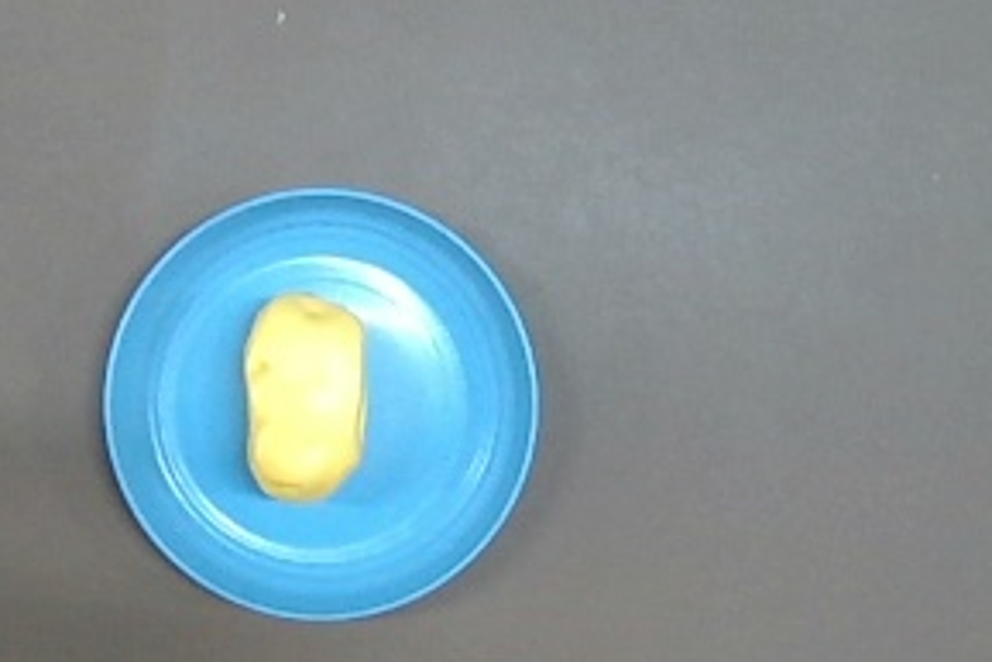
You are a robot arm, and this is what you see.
Can you estimate how wide the blue plate at (x=461, y=499) actually is?
A. 390 millimeters
B. 764 millimeters
C. 101 millimeters
D. 199 millimeters

D. 199 millimeters

What distance is the blue plate at (x=461, y=499) from the camera at?
A. 871 millimeters
B. 1229 millimeters
C. 437 millimeters
D. 617 millimeters

D. 617 millimeters

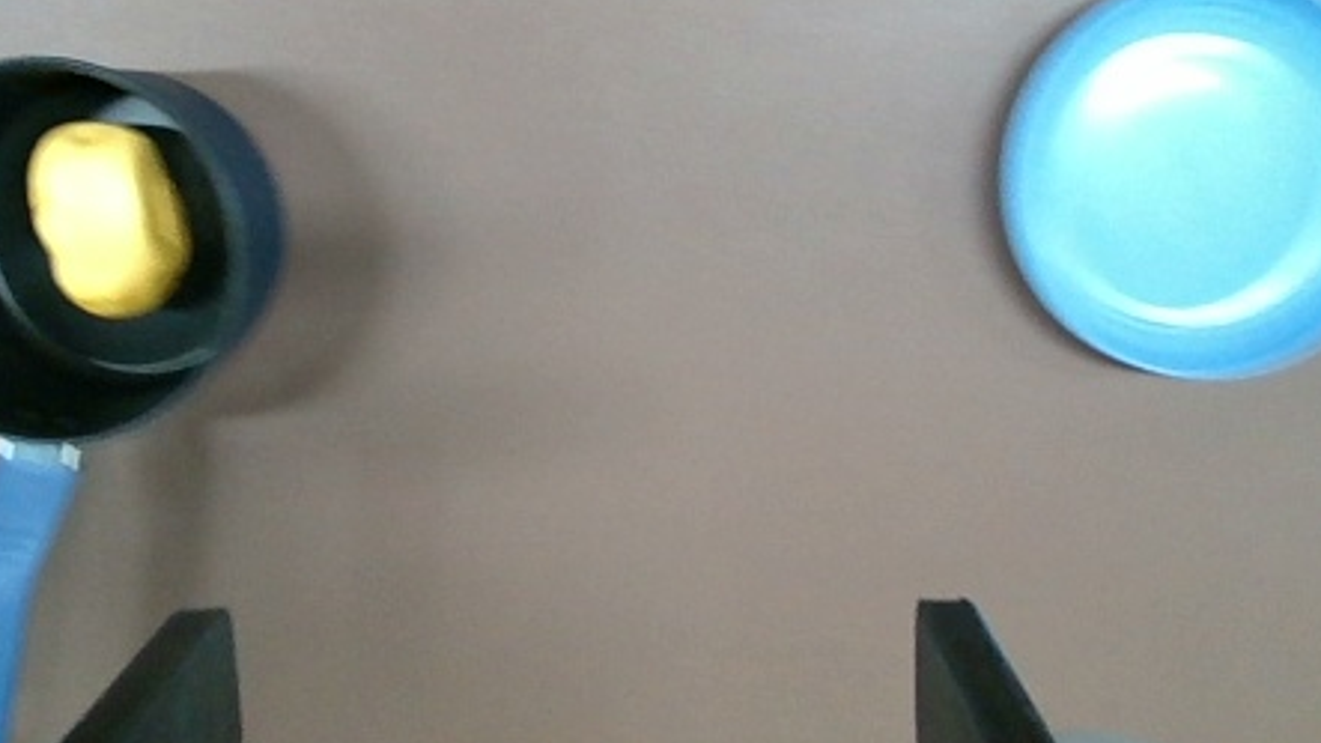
What distance is the potato at (x=105, y=222) from the camera at?
A. 1121 millimeters
B. 531 millimeters

B. 531 millimeters

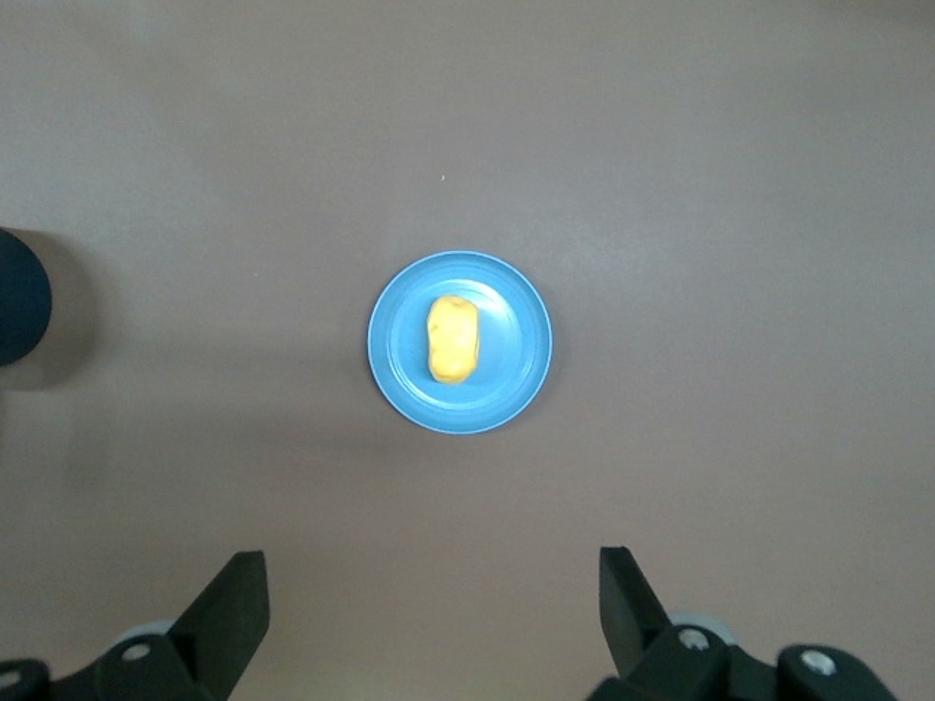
What distance is the plate at (x=513, y=387) from the camera at?
A. 619 millimeters
B. 58 millimeters
C. 281 millimeters
D. 128 millimeters

A. 619 millimeters

